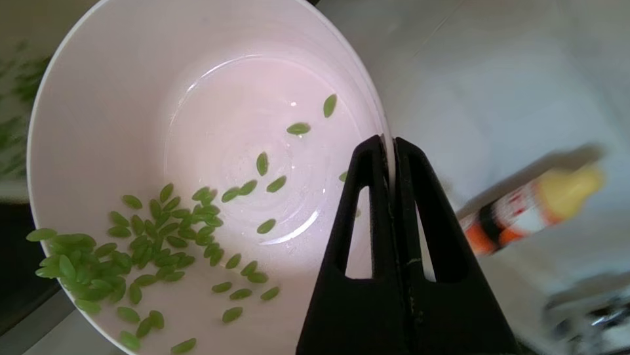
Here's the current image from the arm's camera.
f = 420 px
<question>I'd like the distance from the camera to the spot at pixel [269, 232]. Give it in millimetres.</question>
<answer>178mm.</answer>
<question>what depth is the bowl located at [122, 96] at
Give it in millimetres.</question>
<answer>166mm.</answer>
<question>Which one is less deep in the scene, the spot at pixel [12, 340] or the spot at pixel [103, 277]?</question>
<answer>The spot at pixel [103, 277].</answer>
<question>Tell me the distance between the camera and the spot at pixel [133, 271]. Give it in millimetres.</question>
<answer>165mm.</answer>
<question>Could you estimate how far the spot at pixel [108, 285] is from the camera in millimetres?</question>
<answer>155mm.</answer>
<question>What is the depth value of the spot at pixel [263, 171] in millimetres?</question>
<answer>177mm.</answer>
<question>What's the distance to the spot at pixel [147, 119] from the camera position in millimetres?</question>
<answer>177mm.</answer>
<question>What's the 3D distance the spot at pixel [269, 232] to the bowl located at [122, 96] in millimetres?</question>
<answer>77mm.</answer>
